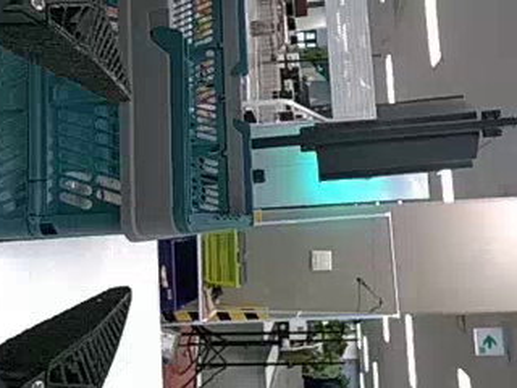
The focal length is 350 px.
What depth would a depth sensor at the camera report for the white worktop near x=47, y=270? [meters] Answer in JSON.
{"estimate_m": 0.45}

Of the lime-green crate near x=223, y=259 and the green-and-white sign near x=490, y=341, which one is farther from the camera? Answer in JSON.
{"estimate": "green-and-white sign"}

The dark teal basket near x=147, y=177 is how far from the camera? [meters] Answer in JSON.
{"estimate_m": 0.30}

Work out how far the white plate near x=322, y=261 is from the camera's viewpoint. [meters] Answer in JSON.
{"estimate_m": 2.26}

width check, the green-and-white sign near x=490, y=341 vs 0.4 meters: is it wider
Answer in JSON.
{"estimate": false}

